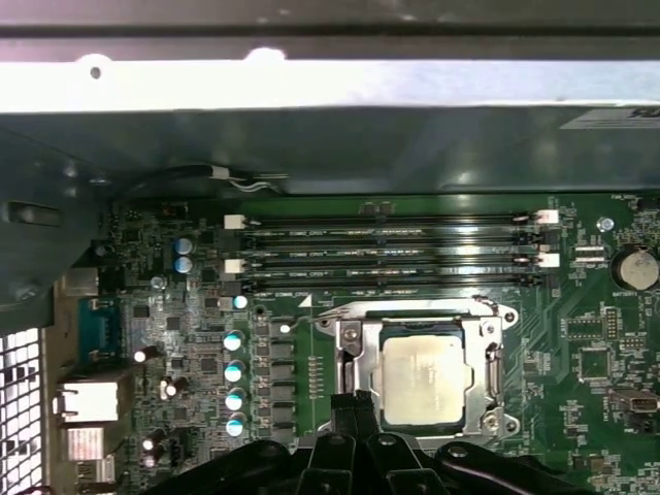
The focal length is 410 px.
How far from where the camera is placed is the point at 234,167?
16.0 cm

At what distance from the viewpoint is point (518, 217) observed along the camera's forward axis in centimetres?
20.4

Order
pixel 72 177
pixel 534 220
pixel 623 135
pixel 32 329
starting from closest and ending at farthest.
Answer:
pixel 623 135 < pixel 72 177 < pixel 32 329 < pixel 534 220

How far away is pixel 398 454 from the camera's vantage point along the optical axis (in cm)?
10.3

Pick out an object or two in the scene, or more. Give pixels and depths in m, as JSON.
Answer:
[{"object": "cpu", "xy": [422, 381], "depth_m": 0.199}, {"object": "case wall", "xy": [310, 87], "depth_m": 0.056}]

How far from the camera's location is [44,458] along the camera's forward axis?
16.5cm

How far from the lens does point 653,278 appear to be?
205 mm

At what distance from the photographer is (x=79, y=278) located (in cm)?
17.7

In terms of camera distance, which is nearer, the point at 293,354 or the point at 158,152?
the point at 158,152

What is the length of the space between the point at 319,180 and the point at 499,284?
0.10m

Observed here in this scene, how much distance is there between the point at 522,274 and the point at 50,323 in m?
0.22

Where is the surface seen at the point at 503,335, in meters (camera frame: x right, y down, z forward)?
(0.090, 0.043, 0.208)

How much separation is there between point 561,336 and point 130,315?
0.719ft

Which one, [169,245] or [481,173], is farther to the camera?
[169,245]

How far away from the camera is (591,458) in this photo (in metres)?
0.21

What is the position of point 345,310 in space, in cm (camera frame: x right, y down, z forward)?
(0.9, 2.9, 20.4)

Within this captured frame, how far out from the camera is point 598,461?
0.21 m
